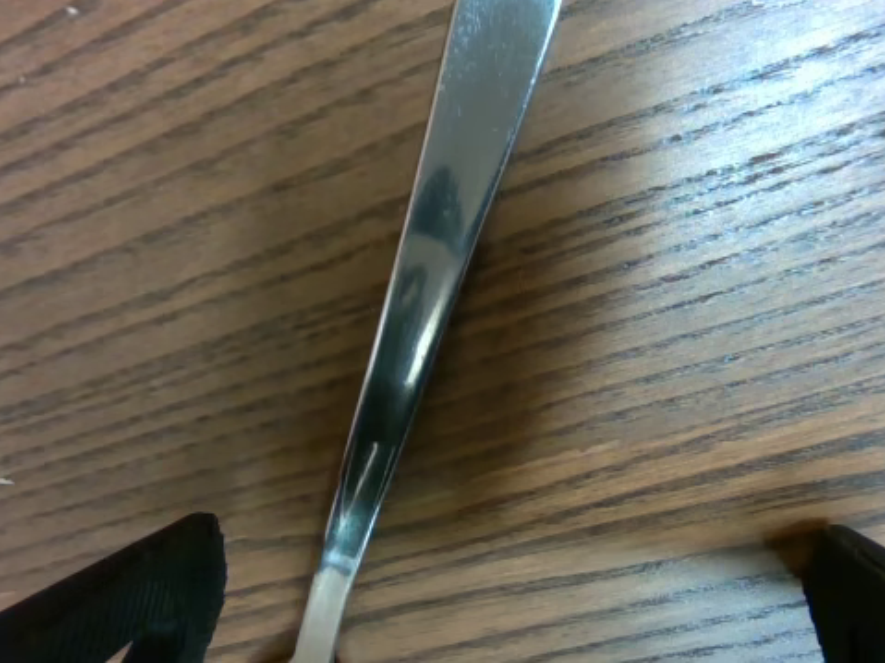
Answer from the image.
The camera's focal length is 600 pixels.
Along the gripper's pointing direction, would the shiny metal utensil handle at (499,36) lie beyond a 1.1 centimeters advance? Yep.
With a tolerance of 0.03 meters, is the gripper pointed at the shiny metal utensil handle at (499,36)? Nope.
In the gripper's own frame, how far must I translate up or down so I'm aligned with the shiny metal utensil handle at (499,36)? 7.3 centimeters up.
